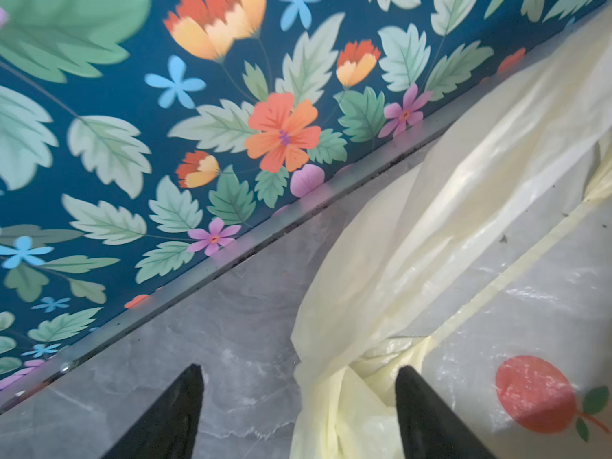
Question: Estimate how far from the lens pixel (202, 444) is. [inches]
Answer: 9.8 in.

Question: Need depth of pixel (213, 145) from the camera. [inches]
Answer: 8.8 in.

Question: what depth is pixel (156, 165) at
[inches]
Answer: 8.5 in.

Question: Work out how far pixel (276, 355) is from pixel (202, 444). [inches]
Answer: 3.9 in.

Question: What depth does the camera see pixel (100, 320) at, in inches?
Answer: 13.0 in.

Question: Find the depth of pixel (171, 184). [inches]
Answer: 9.3 in.

